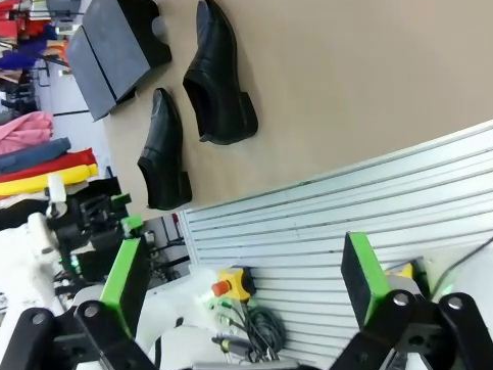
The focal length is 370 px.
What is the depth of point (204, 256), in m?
1.11
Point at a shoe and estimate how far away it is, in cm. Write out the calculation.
Position in the image: (226, 118)
Endpoints: (184, 79), (236, 65)
Apparent span = √((236 − 184)² + (79 − 65)²) = 54 px
True span ≈ 9.3 cm
Depth = focal length × true span ÷ apparent span = 370 × 9.3 ÷ 54 = 63.7 cm
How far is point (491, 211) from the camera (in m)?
0.46
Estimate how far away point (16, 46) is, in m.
3.19
